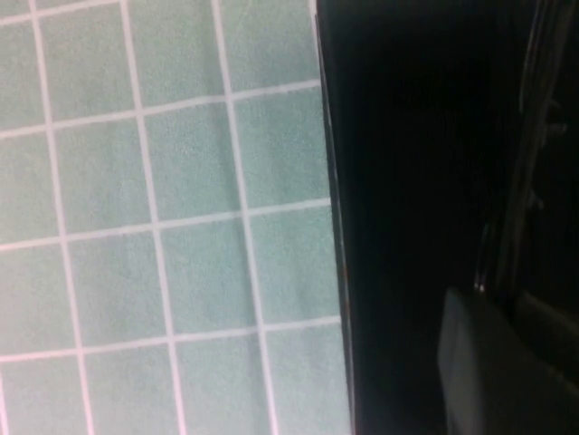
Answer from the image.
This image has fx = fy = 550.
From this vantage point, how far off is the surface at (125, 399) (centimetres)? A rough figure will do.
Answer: 23
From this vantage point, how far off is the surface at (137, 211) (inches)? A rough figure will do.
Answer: 9
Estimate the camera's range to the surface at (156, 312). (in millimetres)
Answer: 230
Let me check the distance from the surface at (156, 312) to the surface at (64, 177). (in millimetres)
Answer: 69
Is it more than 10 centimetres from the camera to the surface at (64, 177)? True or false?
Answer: true
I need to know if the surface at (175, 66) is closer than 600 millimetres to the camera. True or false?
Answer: true
